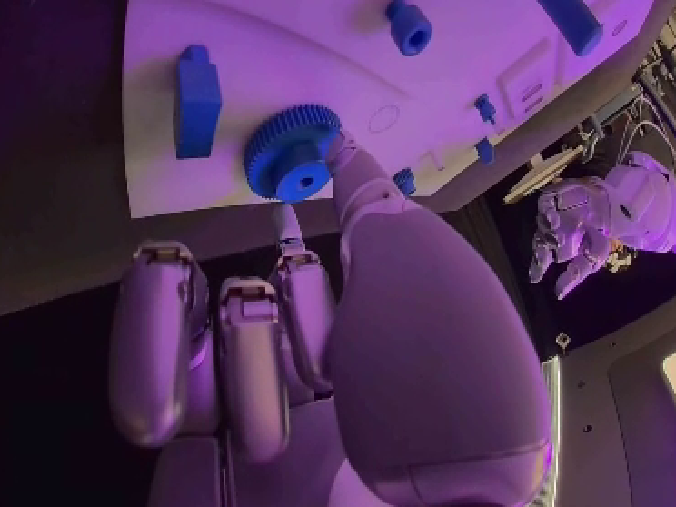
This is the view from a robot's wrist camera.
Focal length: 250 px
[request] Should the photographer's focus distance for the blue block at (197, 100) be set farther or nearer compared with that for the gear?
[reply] nearer
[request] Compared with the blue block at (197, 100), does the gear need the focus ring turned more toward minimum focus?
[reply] no
